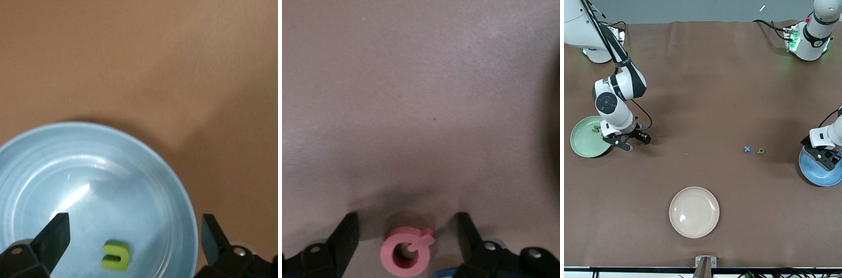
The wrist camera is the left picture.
Input: Is the lime green letter near (116, 256) at less than 90 millimeters from the camera?
[A] No
[B] Yes
Output: A
Input: Give the depth of the surface at (251, 183) relative to the camera.
[A] 199 millimeters
[B] 423 millimeters
Output: A
Input: I'd like the distance from the camera to the surface at (69, 180).
[A] 570 millimeters
[B] 206 millimeters
[C] 342 millimeters
[D] 123 millimeters
Output: B
